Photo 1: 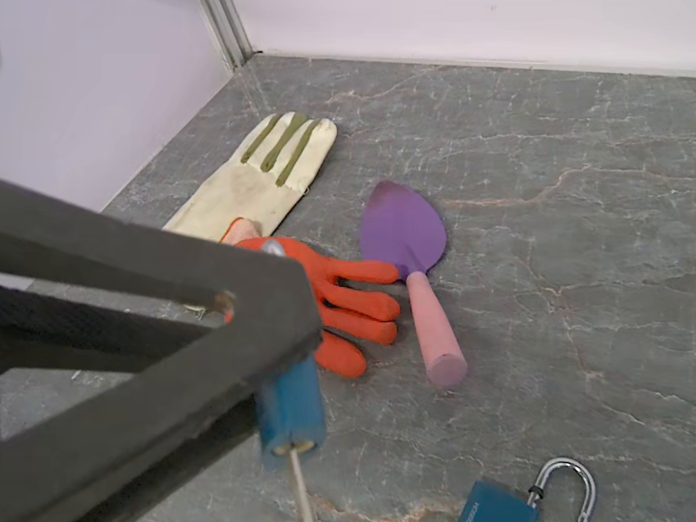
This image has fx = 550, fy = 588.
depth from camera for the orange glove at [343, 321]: I'd say 16.7 inches.
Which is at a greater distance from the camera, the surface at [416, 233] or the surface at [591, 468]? Farther: the surface at [416, 233]
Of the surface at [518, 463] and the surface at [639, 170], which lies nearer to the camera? I'd say the surface at [518, 463].
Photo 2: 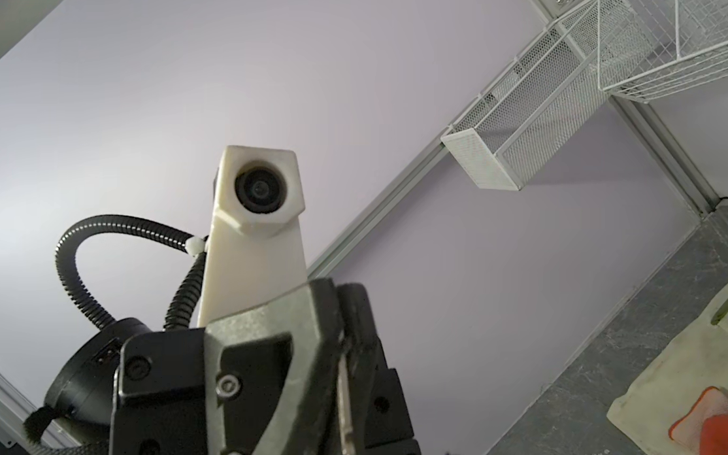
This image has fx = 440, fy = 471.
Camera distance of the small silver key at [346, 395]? About 3.7 inches.
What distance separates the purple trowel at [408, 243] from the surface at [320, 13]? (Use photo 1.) I get 15.9 inches.
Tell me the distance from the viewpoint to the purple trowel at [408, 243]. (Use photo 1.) Close to 18.5 inches.
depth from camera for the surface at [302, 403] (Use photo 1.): Estimated at 3.8 inches.
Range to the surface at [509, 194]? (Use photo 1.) I'd say 19.0 inches.
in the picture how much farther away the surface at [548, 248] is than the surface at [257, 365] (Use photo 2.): The gap is 23.6 inches.
